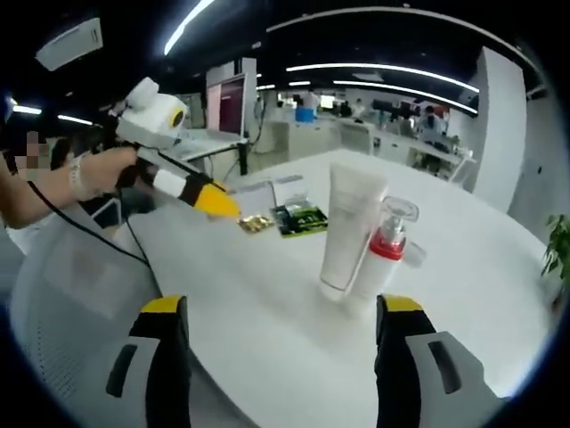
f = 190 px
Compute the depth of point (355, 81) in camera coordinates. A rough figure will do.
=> approximately 3.8 metres
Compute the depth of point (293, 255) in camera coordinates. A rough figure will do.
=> approximately 0.3 metres
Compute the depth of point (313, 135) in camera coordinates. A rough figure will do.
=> approximately 2.6 metres
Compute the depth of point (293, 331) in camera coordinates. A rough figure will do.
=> approximately 0.2 metres
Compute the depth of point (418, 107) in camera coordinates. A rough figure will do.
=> approximately 3.2 metres
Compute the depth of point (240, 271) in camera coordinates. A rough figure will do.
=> approximately 0.3 metres
